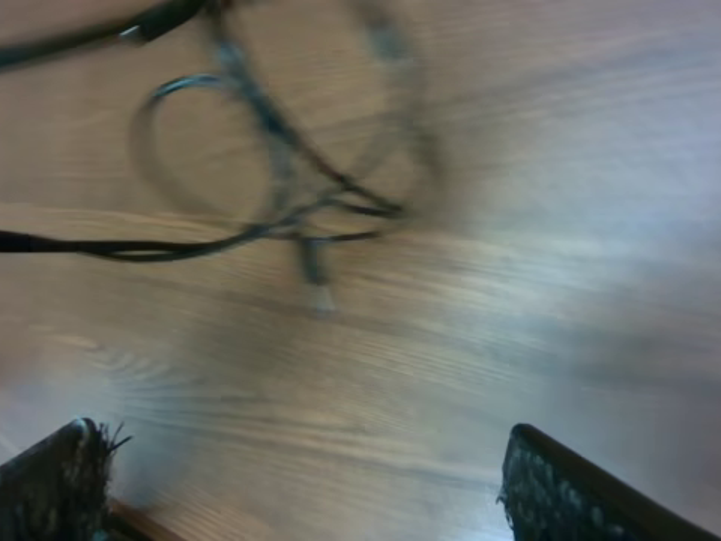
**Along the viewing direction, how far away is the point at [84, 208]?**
From the lens, the point at [84, 208] is about 57.9 centimetres away.

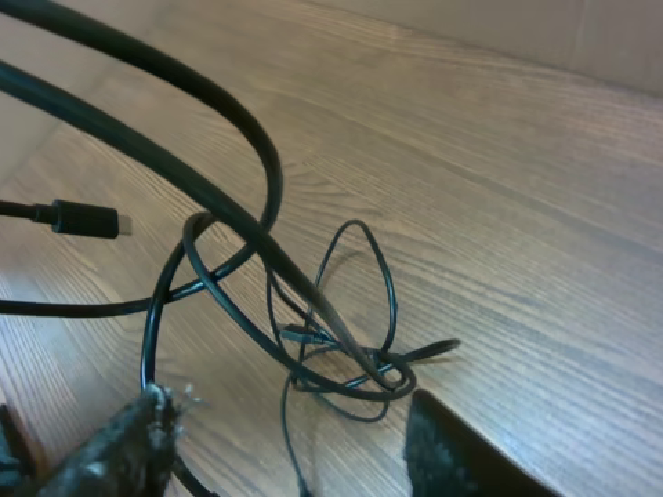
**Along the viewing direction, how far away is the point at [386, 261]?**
From the lens, the point at [386, 261] is about 48.7 centimetres away.

